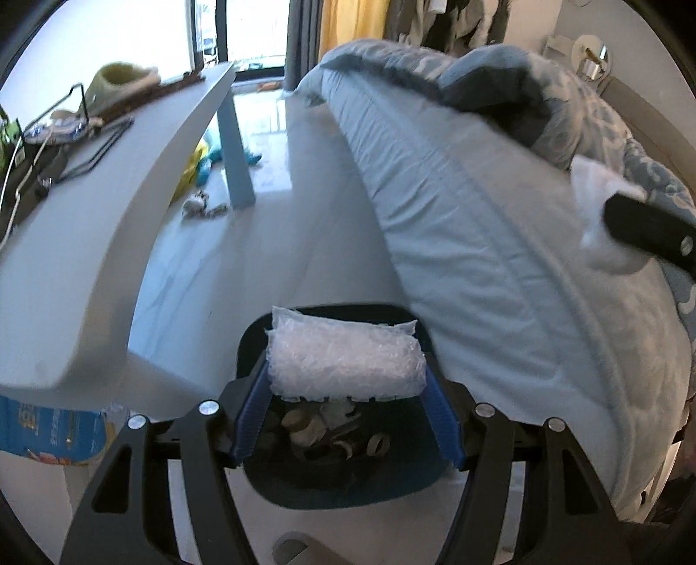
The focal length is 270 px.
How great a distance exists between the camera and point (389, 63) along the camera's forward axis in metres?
0.375

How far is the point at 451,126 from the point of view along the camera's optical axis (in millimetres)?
309

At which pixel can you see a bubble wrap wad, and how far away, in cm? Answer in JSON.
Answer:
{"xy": [343, 363], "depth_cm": 10.0}

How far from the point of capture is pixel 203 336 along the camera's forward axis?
54.9 cm

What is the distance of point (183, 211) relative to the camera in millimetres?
742

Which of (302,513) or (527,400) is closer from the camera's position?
(527,400)

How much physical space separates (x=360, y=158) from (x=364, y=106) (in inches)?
5.37

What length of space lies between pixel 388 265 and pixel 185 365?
56.0 cm

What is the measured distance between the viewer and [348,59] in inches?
19.42

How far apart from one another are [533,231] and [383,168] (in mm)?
335

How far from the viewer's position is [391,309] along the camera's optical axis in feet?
1.029

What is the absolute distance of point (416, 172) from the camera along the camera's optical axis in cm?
36.7

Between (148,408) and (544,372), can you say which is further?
(544,372)

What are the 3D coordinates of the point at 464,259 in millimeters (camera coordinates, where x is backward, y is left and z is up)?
(-285, -135, 33)

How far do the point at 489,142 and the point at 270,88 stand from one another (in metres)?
1.881

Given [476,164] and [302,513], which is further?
[302,513]

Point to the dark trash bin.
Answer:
(348, 487)

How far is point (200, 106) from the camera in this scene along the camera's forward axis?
0.827 feet

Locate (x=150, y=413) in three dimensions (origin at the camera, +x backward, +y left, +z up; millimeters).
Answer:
(-155, 158, -101)
